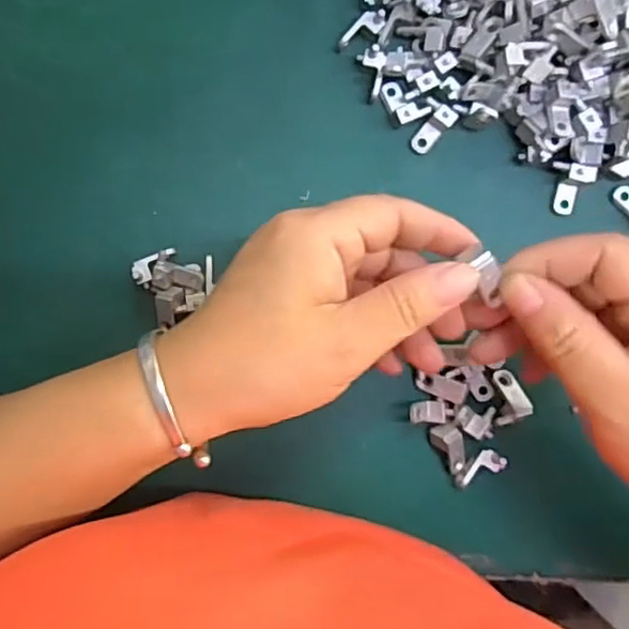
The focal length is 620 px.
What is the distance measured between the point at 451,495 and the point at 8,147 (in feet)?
0.920

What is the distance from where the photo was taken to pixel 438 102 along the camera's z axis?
1.024 ft

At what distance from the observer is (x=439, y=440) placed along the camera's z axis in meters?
0.314

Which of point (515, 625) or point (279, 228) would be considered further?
point (515, 625)

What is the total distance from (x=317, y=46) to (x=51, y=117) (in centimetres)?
13.8

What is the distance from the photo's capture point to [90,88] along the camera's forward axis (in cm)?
29.8

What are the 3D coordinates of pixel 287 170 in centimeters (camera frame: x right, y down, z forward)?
(-1.5, -7.2, 31.2)

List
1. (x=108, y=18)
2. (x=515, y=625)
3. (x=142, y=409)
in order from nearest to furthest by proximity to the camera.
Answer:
(x=142, y=409) < (x=515, y=625) < (x=108, y=18)

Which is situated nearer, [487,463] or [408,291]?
[408,291]

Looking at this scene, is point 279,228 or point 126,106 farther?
point 126,106

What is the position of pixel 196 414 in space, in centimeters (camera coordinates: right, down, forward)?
(-4.1, 3.4, 21.1)

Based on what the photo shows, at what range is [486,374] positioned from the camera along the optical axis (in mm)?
324

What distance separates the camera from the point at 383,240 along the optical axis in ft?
0.764

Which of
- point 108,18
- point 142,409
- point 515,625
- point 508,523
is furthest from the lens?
point 508,523

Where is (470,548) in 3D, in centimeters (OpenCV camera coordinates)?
(7.1, 11.2, 32.4)

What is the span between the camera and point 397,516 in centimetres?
31.8

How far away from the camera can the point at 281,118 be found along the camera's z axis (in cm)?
31.1

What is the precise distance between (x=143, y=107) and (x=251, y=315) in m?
0.157

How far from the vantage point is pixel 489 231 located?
330 millimetres

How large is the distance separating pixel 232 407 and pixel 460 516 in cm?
16.4

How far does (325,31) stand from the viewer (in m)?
0.312

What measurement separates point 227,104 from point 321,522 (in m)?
0.203

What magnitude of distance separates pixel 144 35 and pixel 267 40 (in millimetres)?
62
